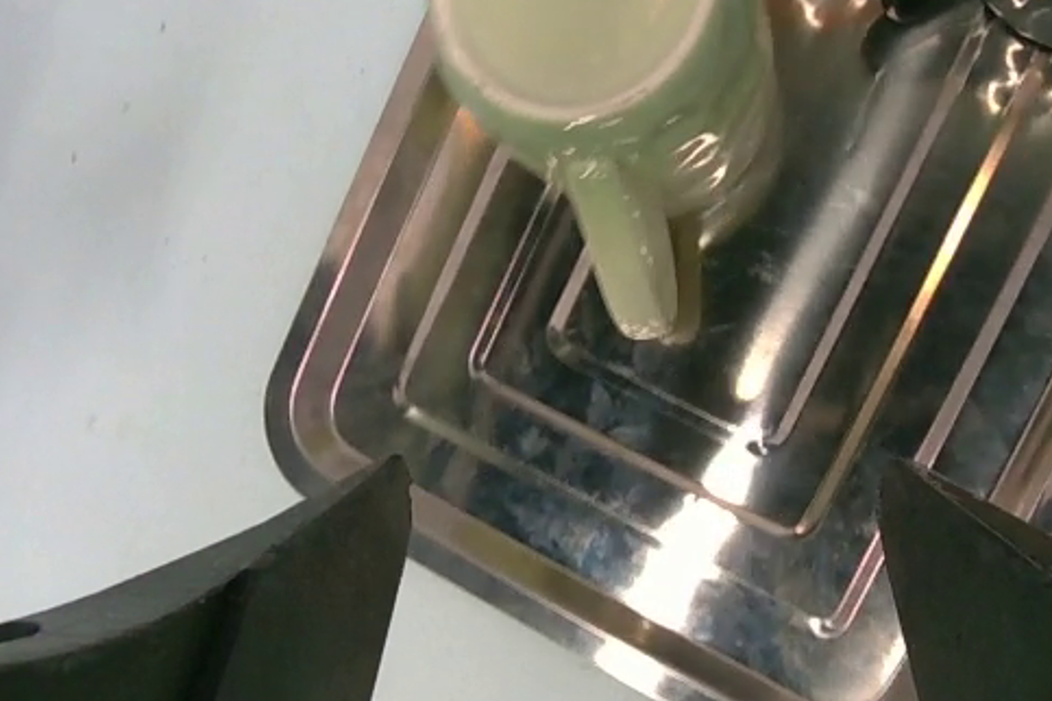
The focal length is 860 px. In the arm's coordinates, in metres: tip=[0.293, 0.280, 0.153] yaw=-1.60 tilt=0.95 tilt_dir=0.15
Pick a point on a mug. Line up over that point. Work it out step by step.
Mug: at (600, 11)
Going straight down, the gripper lands at: (746, 451)
Error right in the image ≈ -0.020 m
Error up in the image ≈ 0.106 m
Image right, in the arm's axes = (cos(yaw), sin(yaw)) = (cos(-1.60), sin(-1.60)) = (-0.029, -1.000)
Image up, in the arm's axes = (-sin(yaw), cos(yaw)) = (1.000, -0.029)
Move = error right * image right + error up * image up = -0.020 * (-0.029, -1.000) + 0.106 * (1.000, -0.029) = (0.107, 0.017) m
New position = tip + move = (0.293, 0.280) + (0.107, 0.017) = (0.400, 0.297) m
Length of the move = sqrt(0.107^2 + 0.017^2) = 0.108 m
Already lined up (within 0.02 m)? 0.108 >= 0.02, so no
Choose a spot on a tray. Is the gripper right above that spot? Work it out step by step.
Tray: at (957, 277)
Going straight down, the gripper lands at: (746, 451)
Error right in the image ≈ 0.067 m
Error up in the image ≈ 0.055 m
Image right, in the arm's axes = (cos(yaw), sin(yaw)) = (cos(-1.60), sin(-1.60)) = (-0.029, -1.000)
Image up, in the arm's axes = (-sin(yaw), cos(yaw)) = (1.000, -0.029)
Move = error right * image right + error up * image up = 0.067 * (-0.029, -1.000) + 0.055 * (1.000, -0.029) = (0.053, -0.069) m
New position = tip + move = (0.293, 0.280) + (0.053, -0.069) = (0.346, 0.211) m
Length of the move = sqrt(0.053^2 + (-0.069)^2) = 0.087 m
Lined up (within 0.02 m)? 0.087 >= 0.02, so no
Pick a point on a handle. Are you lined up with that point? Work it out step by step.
Handle: at (624, 225)
Going straight down, the gripper lands at: (746, 451)
Error right in the image ≈ -0.023 m
Error up in the image ≈ 0.062 m
Image right, in the arm's axes = (cos(yaw), sin(yaw)) = (cos(-1.60), sin(-1.60)) = (-0.029, -1.000)
Image up, in the arm's axes = (-sin(yaw), cos(yaw)) = (1.000, -0.029)
Move = error right * image right + error up * image up = -0.023 * (-0.029, -1.000) + 0.062 * (1.000, -0.029) = (0.063, 0.021) m
New position = tip + move = (0.293, 0.280) + (0.063, 0.021) = (0.356, 0.301) m
Length of the move = sqrt(0.063^2 + 0.021^2) = 0.066 m
Lined up (within 0.02 m)? 0.066 >= 0.02, so no
